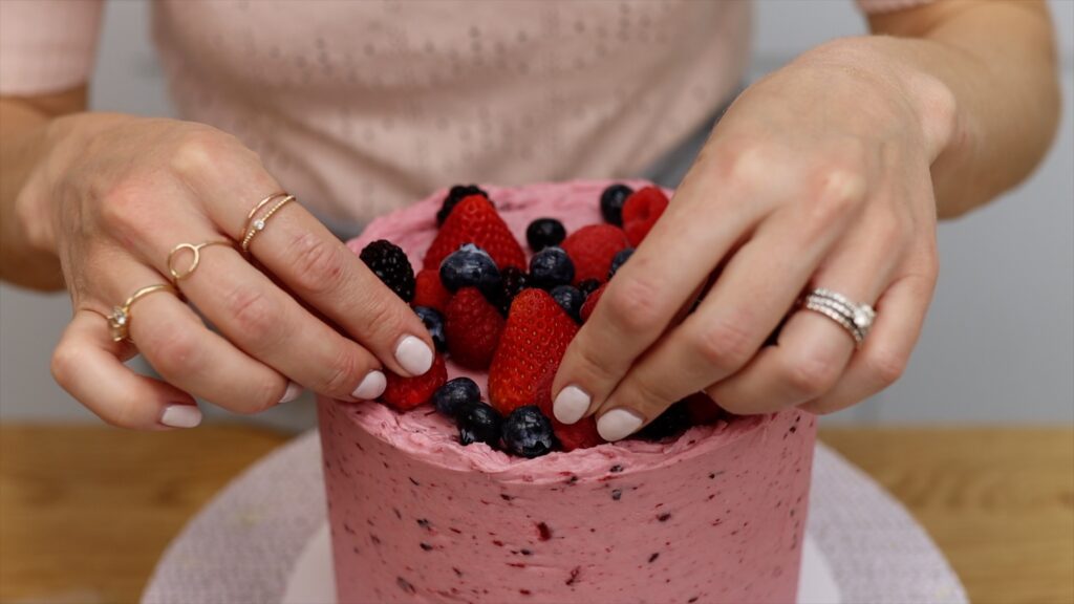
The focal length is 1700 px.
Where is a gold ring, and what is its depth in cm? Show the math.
Location: (125, 310)
Opposite edges: (112, 340), (159, 283)
Apparent size = sqrt((159 - 112)^2 + (340 - 283)^2) = 74 px
True size: about 2.3 cm
Distance = focal length * true size / apparent size = 1700 * 2.3 / 74 = 52.8 cm
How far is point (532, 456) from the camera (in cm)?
53.3
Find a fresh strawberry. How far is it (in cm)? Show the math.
Location: (528, 348)
Opposite edges: (499, 412), (551, 296)
Apparent size = sqrt((551 - 499)^2 + (412 - 296)^2) = 127 px
True size: about 4.1 cm
Distance = focal length * true size / apparent size = 1700 * 4.1 / 127 = 54.9 cm
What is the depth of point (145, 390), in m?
0.52
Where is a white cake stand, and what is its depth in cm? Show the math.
Location: (297, 542)
Opposite edges: (174, 542), (941, 555)
Apparent size = sqrt((941 - 174)^2 + (555 - 542)^2) = 767 px
True size: about 30.7 cm
Distance = focal length * true size / apparent size = 1700 * 30.7 / 767 = 68.0 cm
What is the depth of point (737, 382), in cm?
49.4
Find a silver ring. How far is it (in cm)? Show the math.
Location: (842, 311)
Opposite edges: (809, 293), (871, 328)
Apparent size = sqrt((871 - 809)^2 + (328 - 293)^2) = 71 px
True size: about 2.0 cm
Distance = focal length * true size / apparent size = 1700 * 2.0 / 71 = 47.9 cm
